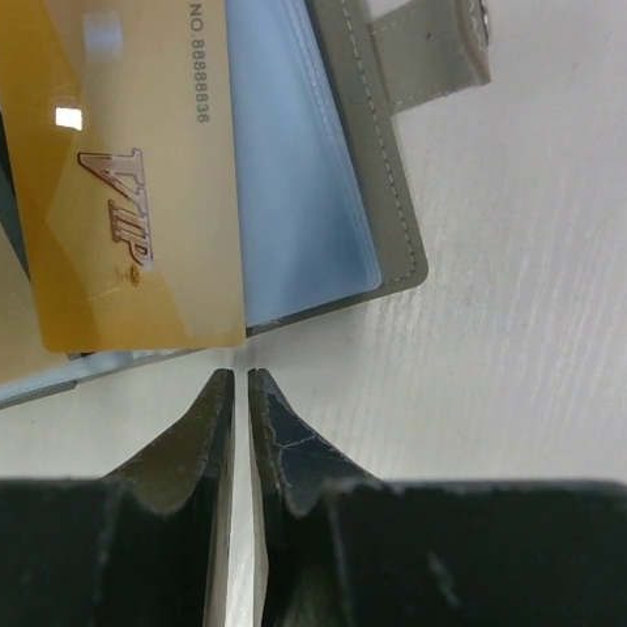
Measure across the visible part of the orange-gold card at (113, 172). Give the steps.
Physical span ≈ 5.4 cm
Opposite edges: (15, 179), (232, 165)
Span in the image = sqrt((232 - 15)^2 + (179 - 165)^2) = 217 px
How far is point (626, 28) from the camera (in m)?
0.127
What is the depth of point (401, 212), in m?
0.142
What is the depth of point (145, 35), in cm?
12.6
